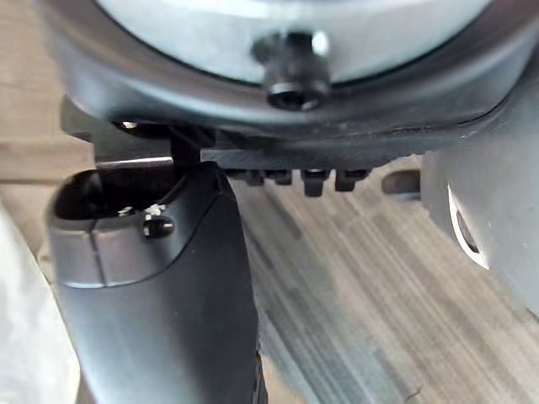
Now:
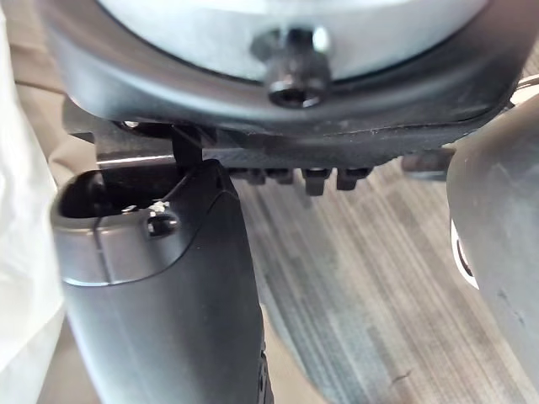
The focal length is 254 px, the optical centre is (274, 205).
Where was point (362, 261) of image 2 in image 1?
[358, 284]
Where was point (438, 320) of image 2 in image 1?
[439, 334]
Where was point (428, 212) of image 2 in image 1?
[413, 231]
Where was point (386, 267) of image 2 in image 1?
[381, 288]
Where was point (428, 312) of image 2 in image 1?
[428, 328]
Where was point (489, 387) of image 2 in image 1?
[498, 394]
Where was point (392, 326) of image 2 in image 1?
[396, 346]
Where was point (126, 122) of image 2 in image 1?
on the gripper
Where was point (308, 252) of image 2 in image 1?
[306, 280]
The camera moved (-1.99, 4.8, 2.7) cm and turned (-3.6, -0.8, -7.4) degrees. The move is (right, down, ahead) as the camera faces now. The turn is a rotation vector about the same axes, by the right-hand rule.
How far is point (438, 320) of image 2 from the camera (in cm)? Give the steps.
Match in image 1: (439, 334)
Lens distortion: small
Corrected for the turn = (439, 334) rotated by (3.6, 0.8, 7.4) degrees = (422, 335)
Shift in x = 422 − 438 = -16 px
Pixels from centre = 422 − 274 = 148 px
Depth = (focal length × move right − pixels from centre × move ahead) ÷ shift = (254 × (-1.99) − 148 × 2.7) ÷ (-16) = (-505.46 − 399.6) ÷ (-16) = -905.06 ÷ (-16) = 56.6 cm
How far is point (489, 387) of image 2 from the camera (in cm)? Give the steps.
Match in image 1: (498, 394)
Lens distortion: too large to triangulate
Estimated depth ≈ 54.0 cm
